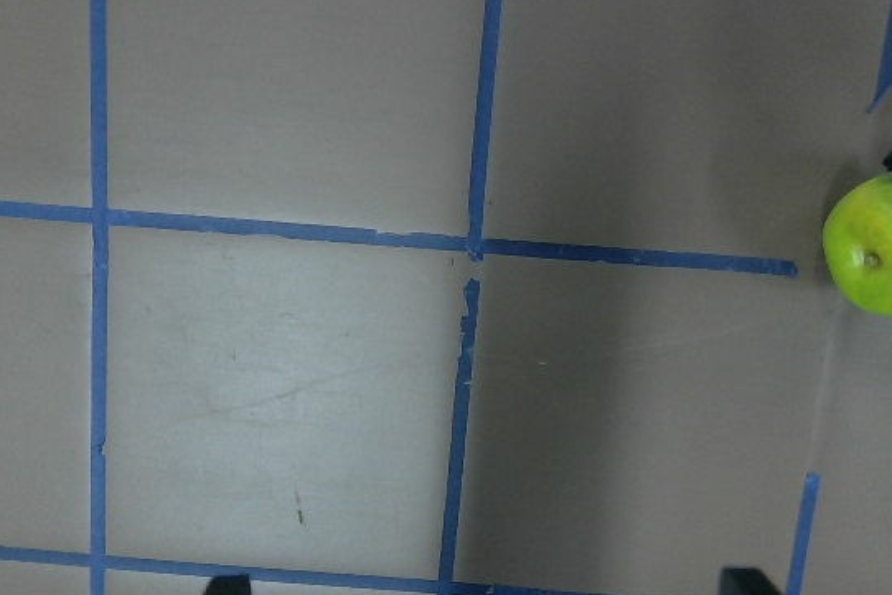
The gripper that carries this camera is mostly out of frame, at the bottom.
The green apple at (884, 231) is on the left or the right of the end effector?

Going by the photo, right.

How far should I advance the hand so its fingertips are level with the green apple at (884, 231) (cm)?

Close to 27.2 cm.

